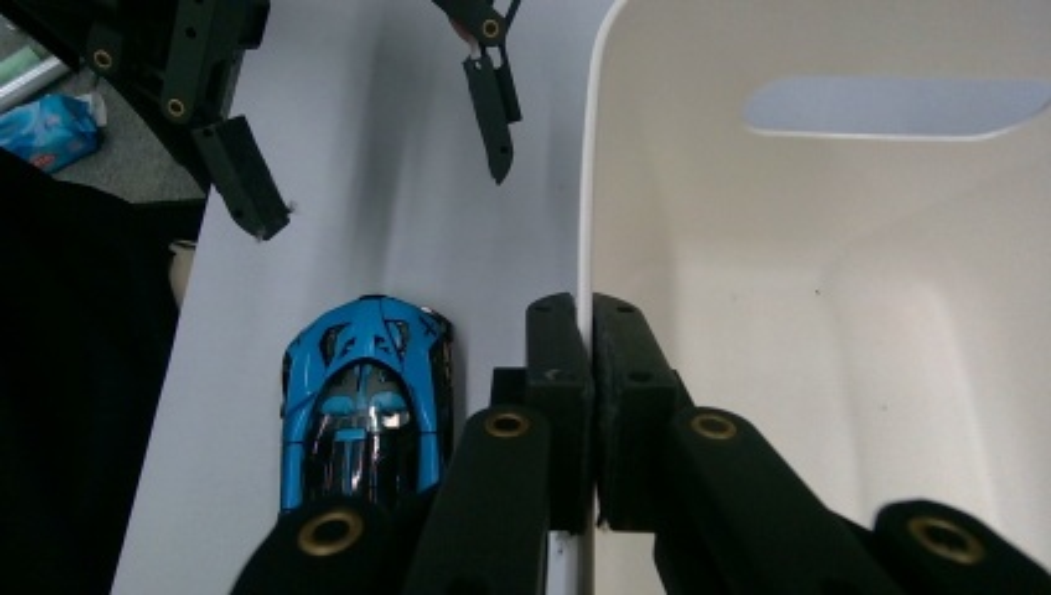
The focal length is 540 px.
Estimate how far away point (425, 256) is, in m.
0.260
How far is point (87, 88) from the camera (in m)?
1.200
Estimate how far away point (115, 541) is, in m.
0.296
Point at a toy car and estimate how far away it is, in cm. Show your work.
Location: (365, 368)
Endpoints: (282, 403), (448, 406)
Size in the image = √((448 − 282)² + (406 − 403)²) = 166 px
Real size ≈ 6.7 cm
Distance from the camera = focal length × real size ÷ size in the image = 540 × 6.7 ÷ 166 = 21.8 cm
